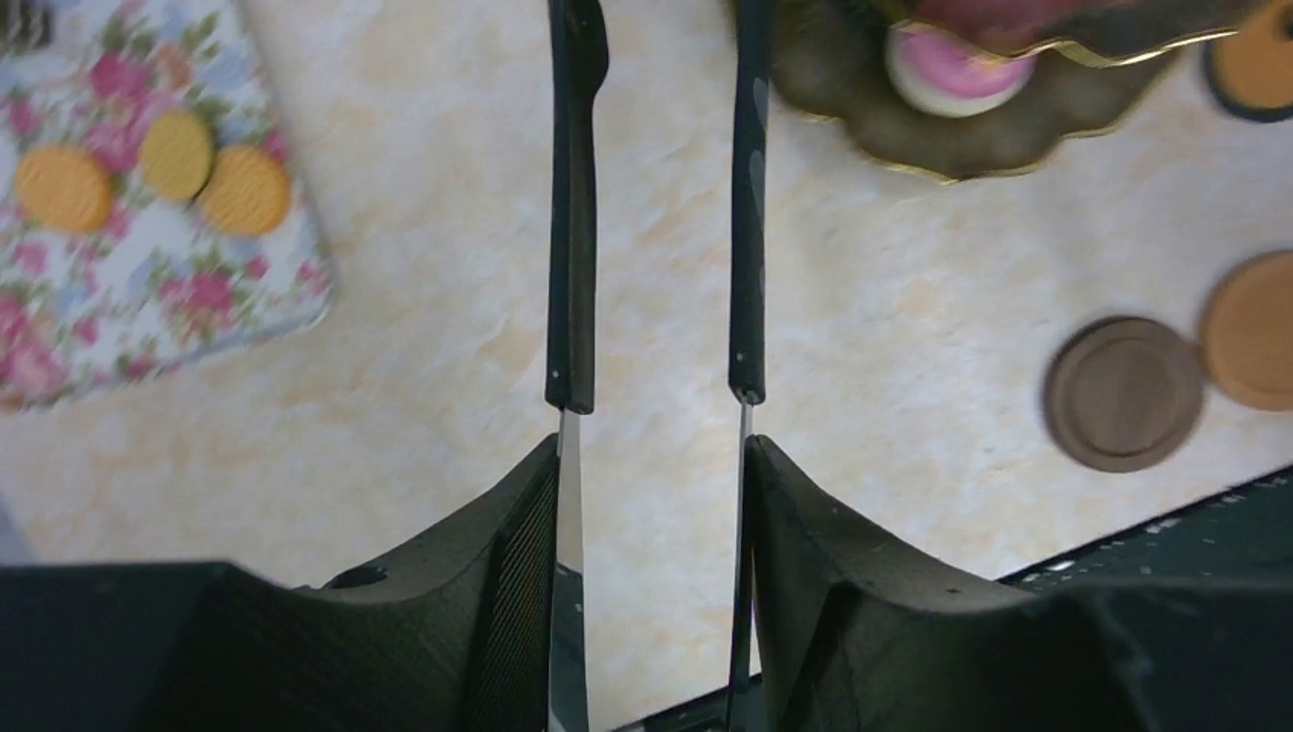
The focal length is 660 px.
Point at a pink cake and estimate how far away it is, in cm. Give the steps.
Location: (953, 83)
Edge pixels: (887, 61), (1015, 93)
Size in pixels = sqrt((1015 - 887)^2 + (93 - 61)^2) = 132 px
Physical size ≈ 6.6 cm
Distance = focal length * physical size / size in pixels = 660 * 6.6 / 132 = 33.0 cm
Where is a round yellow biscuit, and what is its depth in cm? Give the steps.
Location: (60, 176)
Edge pixels: (63, 145), (63, 229)
Size in pixels = 229 - 145 = 84 px
Physical size ≈ 4.5 cm
Distance = focal length * physical size / size in pixels = 660 * 4.5 / 84 = 35.4 cm
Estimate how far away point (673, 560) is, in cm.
39.5
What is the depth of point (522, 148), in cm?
36.5
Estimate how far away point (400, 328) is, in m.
0.379
